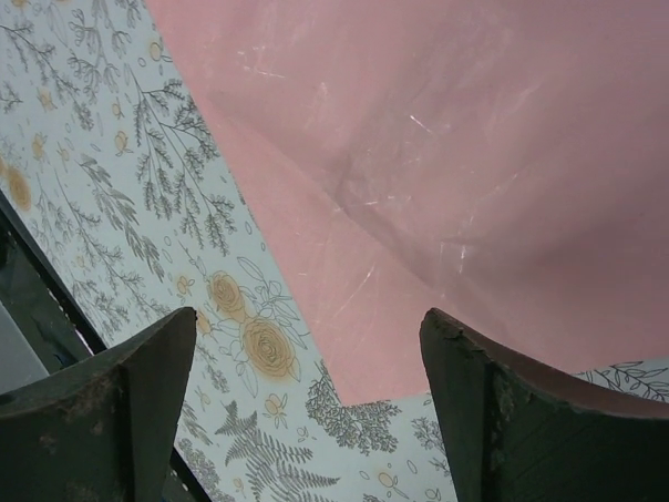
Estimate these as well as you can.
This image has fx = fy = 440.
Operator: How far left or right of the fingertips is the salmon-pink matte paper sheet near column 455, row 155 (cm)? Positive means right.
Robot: 5.5
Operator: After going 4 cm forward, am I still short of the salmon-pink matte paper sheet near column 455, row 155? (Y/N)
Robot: Y
